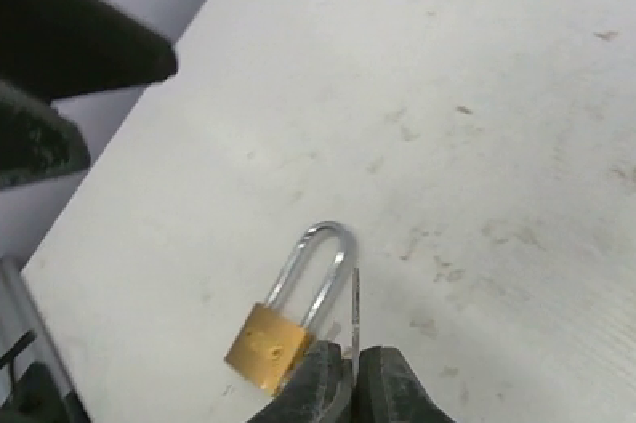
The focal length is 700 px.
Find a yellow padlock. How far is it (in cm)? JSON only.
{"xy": [271, 342], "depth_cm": 44.1}
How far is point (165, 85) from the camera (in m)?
0.688
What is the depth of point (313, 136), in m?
0.517
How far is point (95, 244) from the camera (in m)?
0.654
